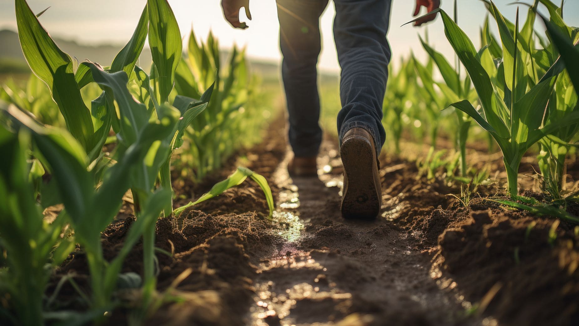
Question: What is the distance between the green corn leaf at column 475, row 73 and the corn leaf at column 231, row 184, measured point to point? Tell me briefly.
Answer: 707 mm or so.

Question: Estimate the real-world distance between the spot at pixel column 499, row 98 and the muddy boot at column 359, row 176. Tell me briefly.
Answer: About 426 mm, straight-line.

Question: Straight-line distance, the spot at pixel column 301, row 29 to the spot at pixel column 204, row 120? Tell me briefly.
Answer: ~546 mm

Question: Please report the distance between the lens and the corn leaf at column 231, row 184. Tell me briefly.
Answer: Approximately 1065 mm.

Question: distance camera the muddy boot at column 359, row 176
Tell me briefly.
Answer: It's about 1185 mm away.

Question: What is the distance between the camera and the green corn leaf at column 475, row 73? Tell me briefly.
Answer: Around 1138 mm.

